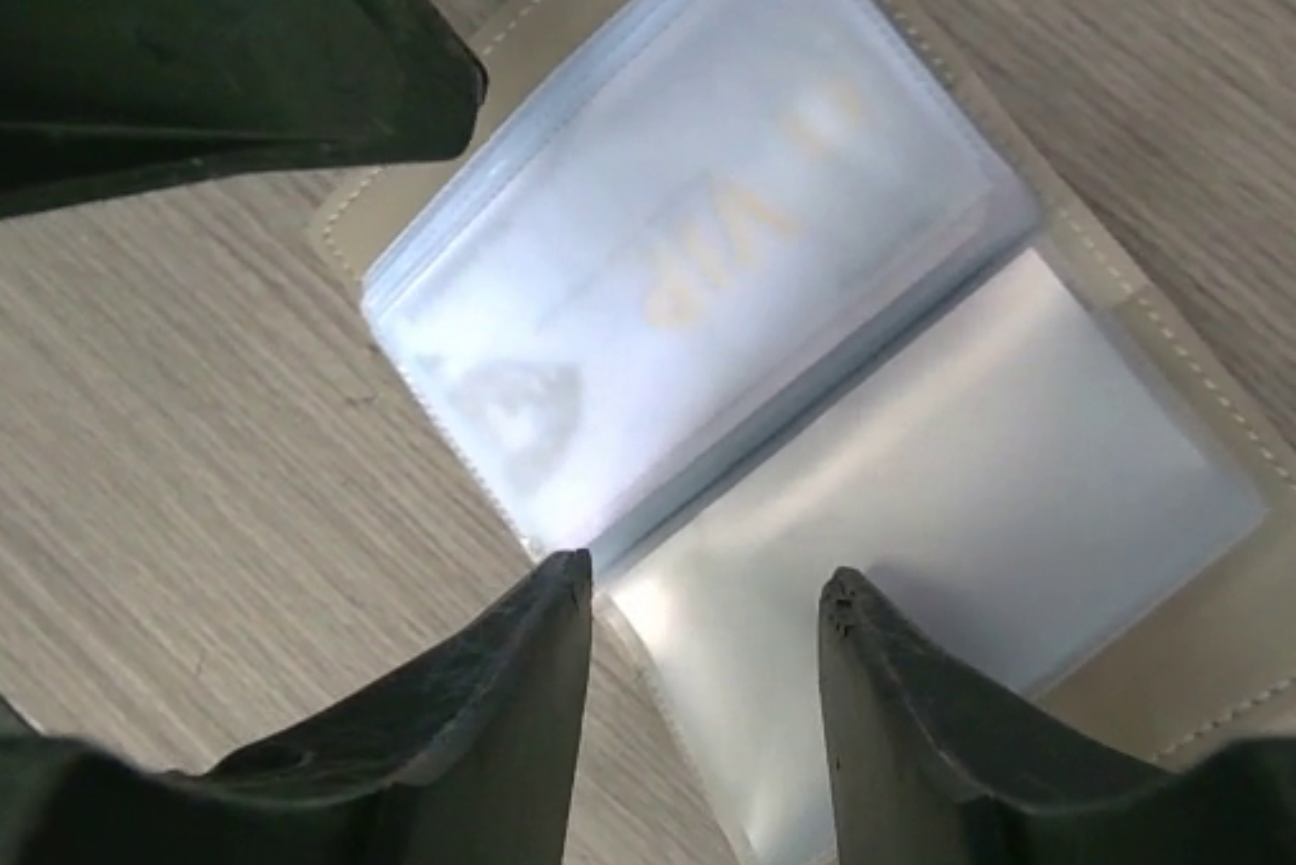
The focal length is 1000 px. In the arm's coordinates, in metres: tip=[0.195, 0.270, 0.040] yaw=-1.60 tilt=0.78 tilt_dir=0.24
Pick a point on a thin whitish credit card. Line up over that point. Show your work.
Thin whitish credit card: pixel (741, 192)
Where the gripper would land: (716, 571)
Gap right in the picture ~ 0.004 m
Gap up in the picture ~ 0.059 m
Picture right, in the arm's axes = (cos(yaw), sin(yaw)) = (cos(-1.60), sin(-1.60)) = (-0.029, -1.000)
Picture up, in the arm's axes = (-sin(yaw), cos(yaw)) = (1.000, -0.029)
Move = gap right * picture right + gap up * picture up = 0.004 * (-0.029, -1.000) + 0.059 * (1.000, -0.029) = (0.059, -0.006) m
Goal = tip + move = (0.195, 0.270) + (0.059, -0.006) = (0.254, 0.264) m
Distance to move = sqrt(0.059**2 + (-0.006)**2) = 0.059 m
Lined up before the move (within 0.02 m)? 0.059 >= 0.02, so no
